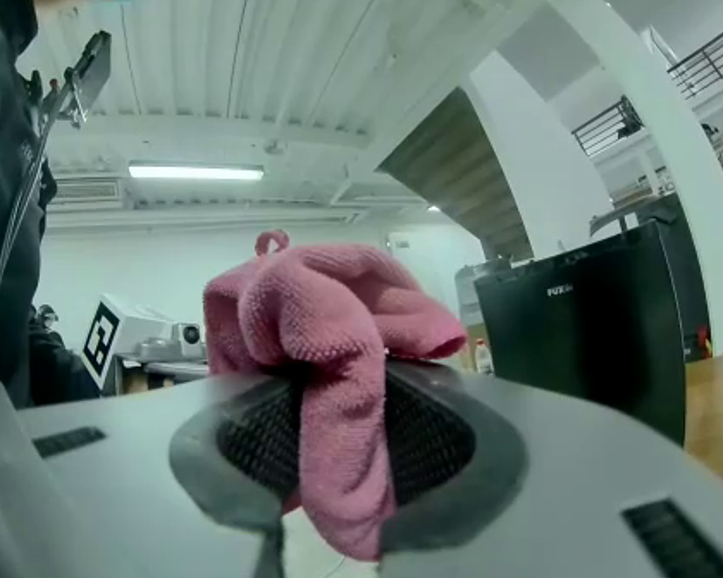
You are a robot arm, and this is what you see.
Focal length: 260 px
The distance of the surface at <327, 116> from the surface at <329, 183> is about 1.20 meters.
The surface at <295, 224> is at a depth of 3.61 meters.
Comparing the surface at <186, 18> and the surface at <329, 183>, the smaller distance from the camera belongs to the surface at <186, 18>.
From where the picture was taken, the surface at <222, 252> is about 3.09 meters away.
